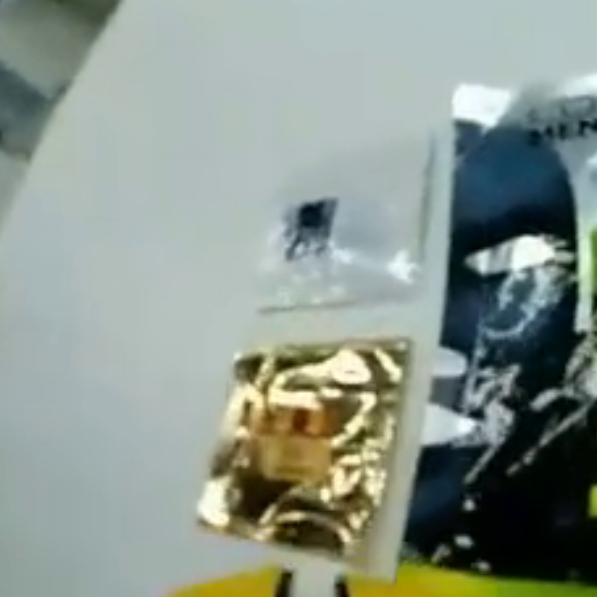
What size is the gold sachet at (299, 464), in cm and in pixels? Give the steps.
Real size ≈ 6.3 cm
Endpoints: (284, 543), (324, 344)
Apparent size = √((324 - 284)² + (543 - 344)²) = 203 px
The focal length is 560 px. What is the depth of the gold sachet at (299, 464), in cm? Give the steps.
Depth = focal length × real size / apparent size = 560 × 6.3 / 203 = 17.4 cm
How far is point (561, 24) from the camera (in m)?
0.172
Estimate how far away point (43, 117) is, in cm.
309.3
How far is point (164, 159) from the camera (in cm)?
29.8
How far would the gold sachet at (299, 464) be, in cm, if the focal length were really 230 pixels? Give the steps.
Depth = focal length × real size / apparent size = 230 × 6.3 / 203 = 7.1 cm
